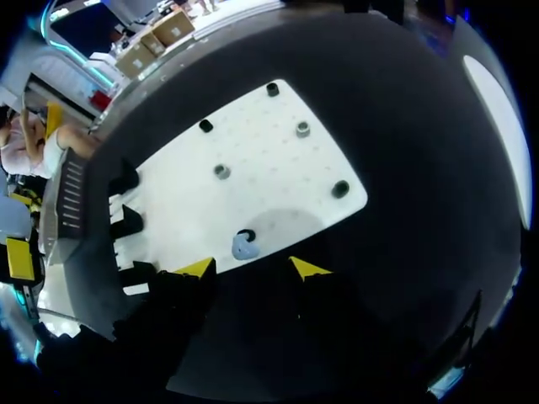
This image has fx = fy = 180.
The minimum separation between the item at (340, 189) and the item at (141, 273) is 18.0 centimeters.
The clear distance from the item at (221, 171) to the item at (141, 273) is 11.2 centimeters.
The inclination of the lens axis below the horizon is 73 degrees.
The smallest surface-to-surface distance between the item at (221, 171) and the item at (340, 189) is 8.6 centimeters.
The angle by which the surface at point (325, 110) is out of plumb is 90 degrees.
